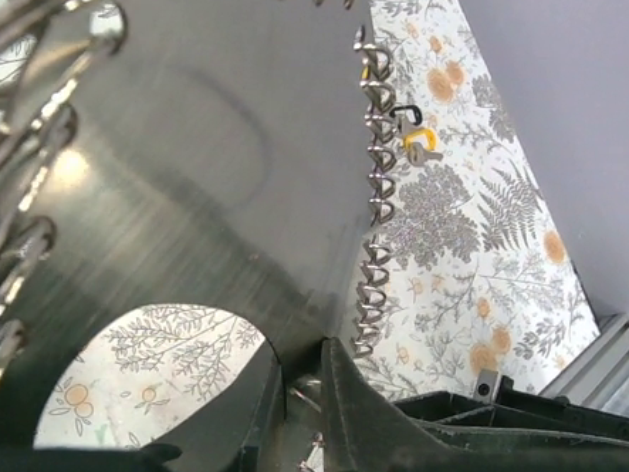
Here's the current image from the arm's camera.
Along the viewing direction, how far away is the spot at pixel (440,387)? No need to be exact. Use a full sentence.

From the lens, the spot at pixel (440,387) is about 48 centimetres away.

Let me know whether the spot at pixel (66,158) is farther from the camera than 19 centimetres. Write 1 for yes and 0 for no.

0

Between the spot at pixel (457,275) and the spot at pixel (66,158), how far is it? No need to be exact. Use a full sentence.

Taking depth into account, the spot at pixel (66,158) and the spot at pixel (457,275) are 50 centimetres apart.

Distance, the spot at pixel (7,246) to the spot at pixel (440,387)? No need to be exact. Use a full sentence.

The 3D distance between the spot at pixel (7,246) and the spot at pixel (440,387) comes to 45 centimetres.

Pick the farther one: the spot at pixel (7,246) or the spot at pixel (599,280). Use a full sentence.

Between the spot at pixel (7,246) and the spot at pixel (599,280), the one lying at greater depth is the spot at pixel (599,280).

